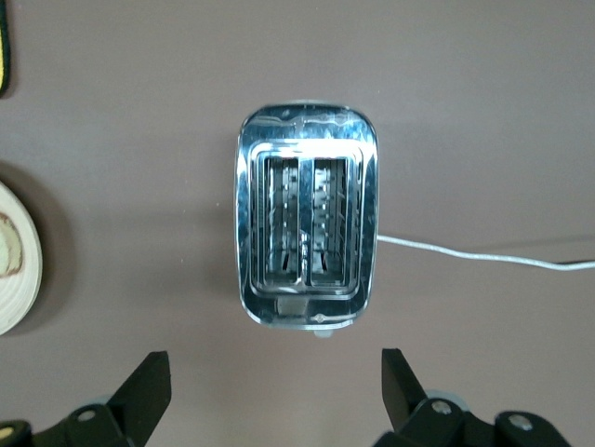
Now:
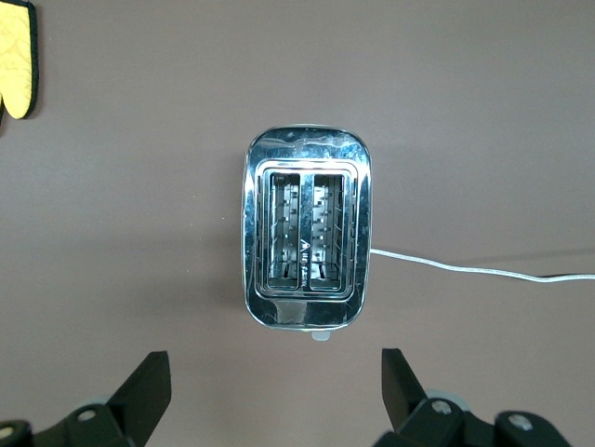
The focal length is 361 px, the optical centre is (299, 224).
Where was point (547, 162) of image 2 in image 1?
[571, 139]
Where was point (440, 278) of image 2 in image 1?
[450, 266]
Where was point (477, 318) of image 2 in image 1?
[489, 308]
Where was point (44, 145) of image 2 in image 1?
[21, 128]
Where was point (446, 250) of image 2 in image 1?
[458, 236]
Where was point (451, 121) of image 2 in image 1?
[465, 95]
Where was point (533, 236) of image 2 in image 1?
[552, 220]
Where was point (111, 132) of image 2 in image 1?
[93, 113]
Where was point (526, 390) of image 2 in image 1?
[540, 381]
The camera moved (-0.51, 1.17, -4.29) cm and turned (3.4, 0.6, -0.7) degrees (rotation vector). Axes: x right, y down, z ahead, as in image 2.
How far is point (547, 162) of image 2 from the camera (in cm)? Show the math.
In image 1: (571, 139)
Lens distortion: small
With the camera's turn undone = (571, 139) rotated by (-3.4, -0.6, 0.7) degrees = (563, 165)
Parallax in x = 563 − 547 = 16 px
Pixels from centre = 563 − 299 = 264 px
Depth = (focal length × move right − pixels from centre × move ahead) / parallax = (361 × (-0.51) − 264 × (-4.29)) / 16 = (-184.11 − (-1132.56)) / 16 = 948.45 / 16 = 59.3 cm
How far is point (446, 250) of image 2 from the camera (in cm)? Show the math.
In image 1: (458, 236)
Lens distortion: small
With the camera's turn undone = (458, 236) rotated by (-3.4, -0.6, 0.7) degrees = (454, 259)
Parallax in y = 259 − 250 = 9 px, too small to triangulate
Estimated depth ≈ 61.1 cm
